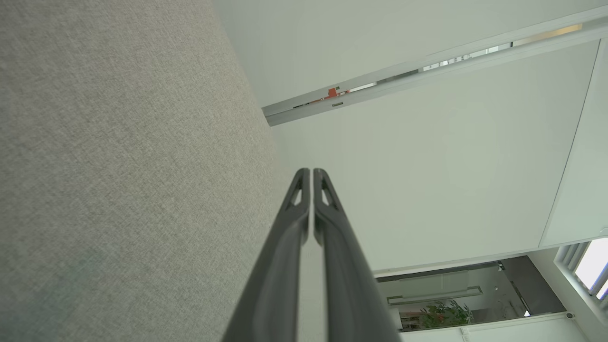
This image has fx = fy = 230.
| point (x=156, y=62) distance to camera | 20.8 cm |
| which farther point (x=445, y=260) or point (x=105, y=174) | point (x=445, y=260) |
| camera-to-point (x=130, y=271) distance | 15.0 cm |
